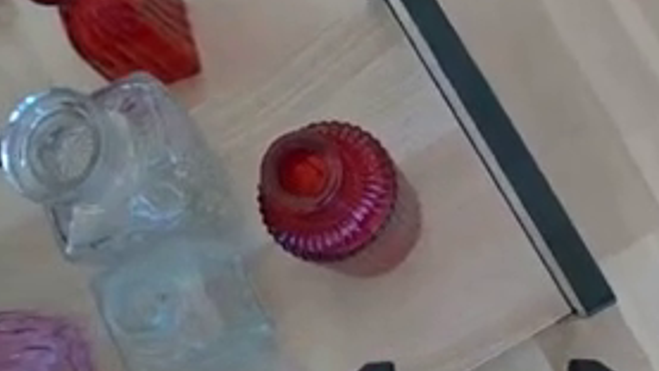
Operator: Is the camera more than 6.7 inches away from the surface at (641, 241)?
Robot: Yes
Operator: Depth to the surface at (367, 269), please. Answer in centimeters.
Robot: 37.2
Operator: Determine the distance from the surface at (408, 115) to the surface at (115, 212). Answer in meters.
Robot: 0.160
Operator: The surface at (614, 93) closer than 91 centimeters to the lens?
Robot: Yes
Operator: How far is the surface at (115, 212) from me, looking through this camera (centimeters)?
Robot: 32.9
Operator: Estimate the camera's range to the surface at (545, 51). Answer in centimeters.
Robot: 44.5
